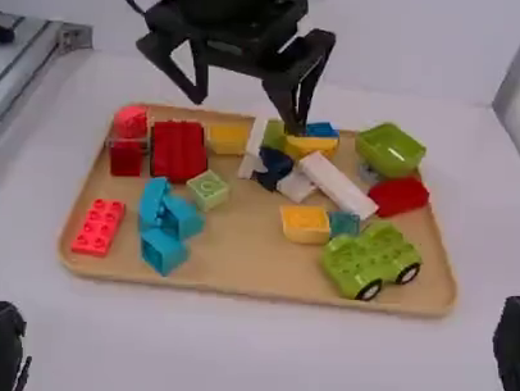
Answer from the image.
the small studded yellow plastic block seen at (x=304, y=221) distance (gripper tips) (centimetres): 41.8
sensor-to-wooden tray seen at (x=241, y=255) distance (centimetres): 49.0
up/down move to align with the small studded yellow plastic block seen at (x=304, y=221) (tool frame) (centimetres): 22.0 down
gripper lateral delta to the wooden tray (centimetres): 1.9 to the left
